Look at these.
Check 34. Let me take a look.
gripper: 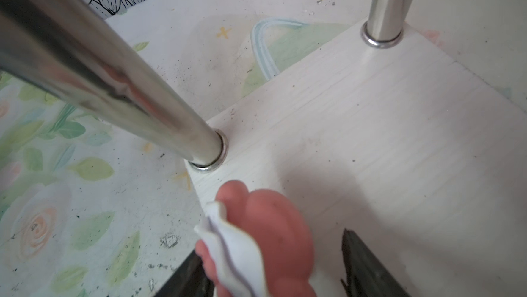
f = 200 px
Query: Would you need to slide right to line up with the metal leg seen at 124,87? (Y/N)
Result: N
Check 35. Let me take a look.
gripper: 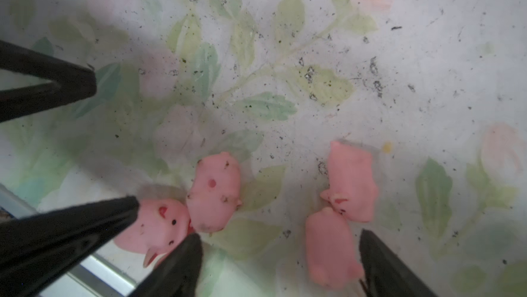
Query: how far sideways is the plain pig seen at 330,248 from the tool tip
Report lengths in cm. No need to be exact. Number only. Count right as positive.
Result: 3
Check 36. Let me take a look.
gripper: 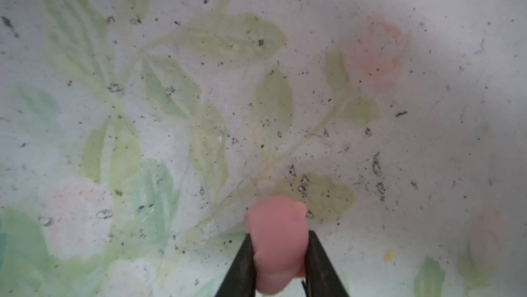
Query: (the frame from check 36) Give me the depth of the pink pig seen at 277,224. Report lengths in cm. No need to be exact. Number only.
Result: 8
